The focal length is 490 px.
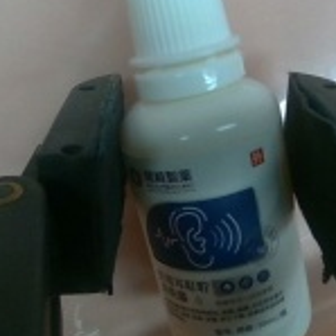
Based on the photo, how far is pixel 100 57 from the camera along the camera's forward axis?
105 mm

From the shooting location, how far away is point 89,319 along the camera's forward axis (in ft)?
0.412

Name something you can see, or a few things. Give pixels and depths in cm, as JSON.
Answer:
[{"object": "small white plastic dropper bottle", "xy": [210, 215], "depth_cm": 8.7}]

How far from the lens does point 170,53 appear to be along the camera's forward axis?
3.23 inches

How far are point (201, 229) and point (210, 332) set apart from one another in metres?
0.021

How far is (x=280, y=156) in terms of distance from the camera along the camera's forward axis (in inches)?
3.54

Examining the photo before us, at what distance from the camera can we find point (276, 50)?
10.8 cm

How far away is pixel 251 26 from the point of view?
10.5 centimetres

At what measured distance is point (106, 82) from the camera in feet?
0.327

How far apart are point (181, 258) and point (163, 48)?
0.124ft

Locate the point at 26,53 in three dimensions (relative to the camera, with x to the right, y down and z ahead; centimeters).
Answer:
(-3.0, -2.4, 10.2)

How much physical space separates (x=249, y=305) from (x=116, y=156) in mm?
36

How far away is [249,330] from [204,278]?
13 mm

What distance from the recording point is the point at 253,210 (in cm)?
8.8

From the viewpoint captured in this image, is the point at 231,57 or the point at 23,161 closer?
the point at 231,57

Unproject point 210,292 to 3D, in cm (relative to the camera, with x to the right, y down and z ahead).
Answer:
(0.8, 2.3, 9.1)

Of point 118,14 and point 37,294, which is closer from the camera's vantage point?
point 37,294
